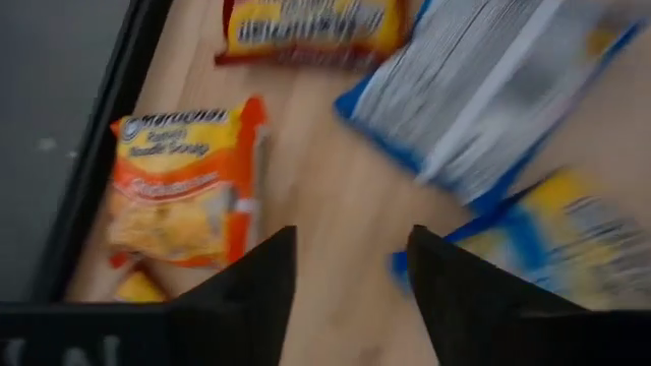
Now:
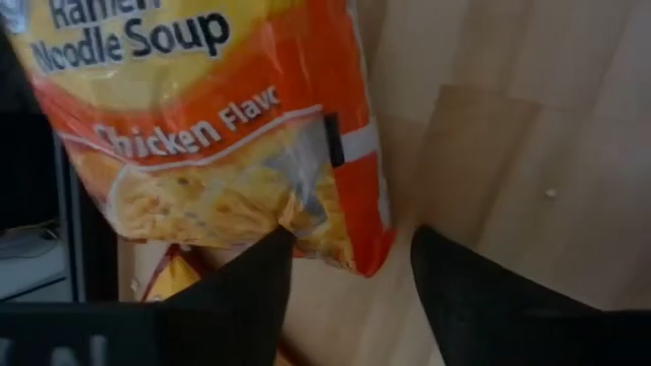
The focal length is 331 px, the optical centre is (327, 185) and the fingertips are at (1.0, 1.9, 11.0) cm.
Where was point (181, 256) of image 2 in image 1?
[142, 271]
